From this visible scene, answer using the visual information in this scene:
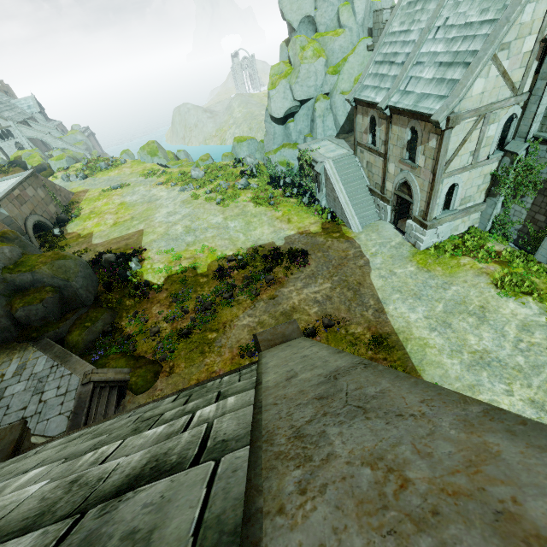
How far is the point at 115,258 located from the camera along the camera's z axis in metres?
20.3

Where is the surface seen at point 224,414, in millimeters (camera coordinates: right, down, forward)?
(-413, 1188, 2297)

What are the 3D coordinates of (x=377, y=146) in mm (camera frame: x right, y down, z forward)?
(6971, -8520, 18359)

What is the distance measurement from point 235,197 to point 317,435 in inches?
1028

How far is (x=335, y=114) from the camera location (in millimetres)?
24062

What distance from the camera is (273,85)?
81.3 feet

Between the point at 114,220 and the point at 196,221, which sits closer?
the point at 196,221

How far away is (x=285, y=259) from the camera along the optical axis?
62.5 feet

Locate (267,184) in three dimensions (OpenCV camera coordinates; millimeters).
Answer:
(-565, -9077, 27797)

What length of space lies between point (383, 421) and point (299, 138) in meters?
30.2

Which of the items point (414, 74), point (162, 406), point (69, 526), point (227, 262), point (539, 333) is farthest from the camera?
point (227, 262)

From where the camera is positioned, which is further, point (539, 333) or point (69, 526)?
point (539, 333)

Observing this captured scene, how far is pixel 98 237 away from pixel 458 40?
1112 inches

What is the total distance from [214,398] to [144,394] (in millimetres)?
12601

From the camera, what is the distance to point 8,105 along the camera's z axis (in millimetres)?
60031

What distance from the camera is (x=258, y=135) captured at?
6066 centimetres

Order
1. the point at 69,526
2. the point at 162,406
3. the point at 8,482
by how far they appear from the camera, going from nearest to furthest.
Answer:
the point at 69,526 < the point at 8,482 < the point at 162,406

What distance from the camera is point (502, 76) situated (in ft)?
40.0

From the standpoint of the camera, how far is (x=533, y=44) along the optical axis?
11.8 meters

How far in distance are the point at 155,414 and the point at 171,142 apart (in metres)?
87.2

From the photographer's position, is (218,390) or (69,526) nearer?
(69,526)

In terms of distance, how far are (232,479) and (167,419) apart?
2.06 meters

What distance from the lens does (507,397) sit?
10.3 m
